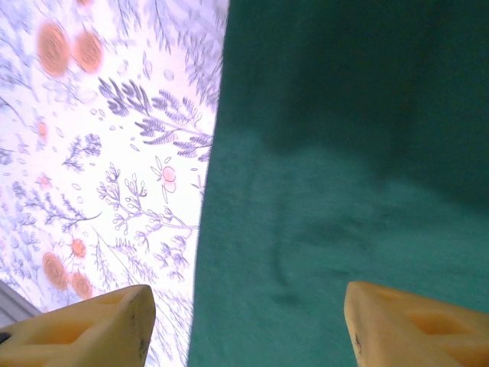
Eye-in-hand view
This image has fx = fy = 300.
Which way, right or left, should you tell someone standing behind the camera and facing the same way to turn so the green cloth at x=348, y=168 is straight ahead? Right
With the gripper at the image centre, which of its sides is less likely to bump the fabric at x=109, y=82, left or right? Right
